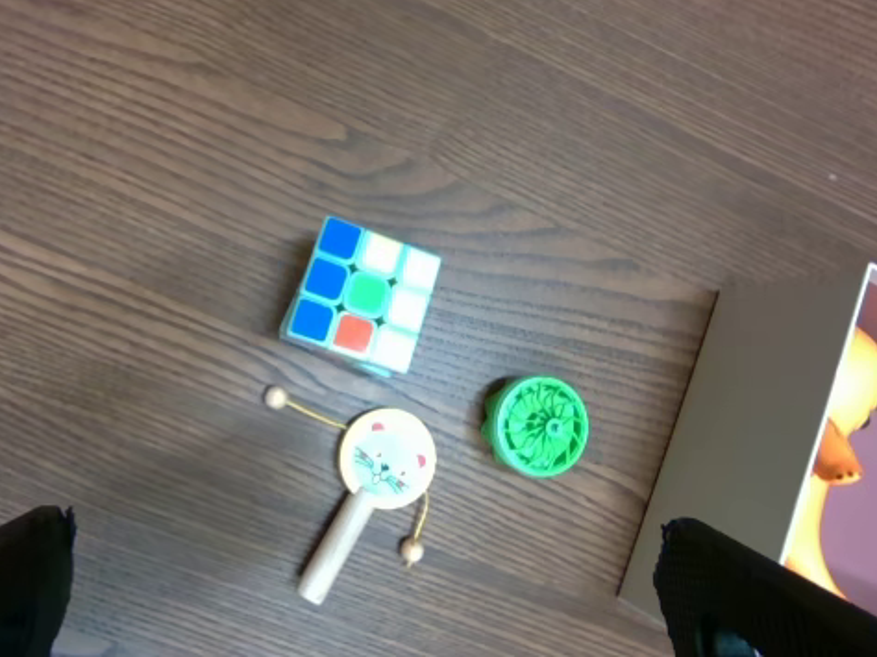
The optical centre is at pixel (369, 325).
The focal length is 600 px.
Using camera axes x forward, y right, z down, what displacement in inches would take the gripper's fingertips to the green round disc? Answer: (8.4, 3.4, 0.5)
